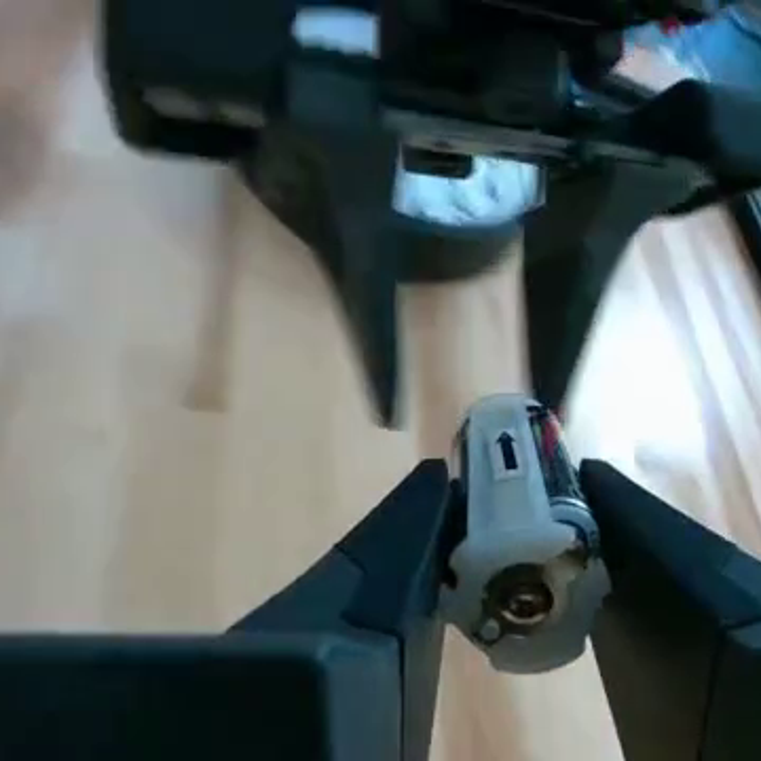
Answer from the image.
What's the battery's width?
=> 16 millimetres.
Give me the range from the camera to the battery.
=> 83 millimetres.
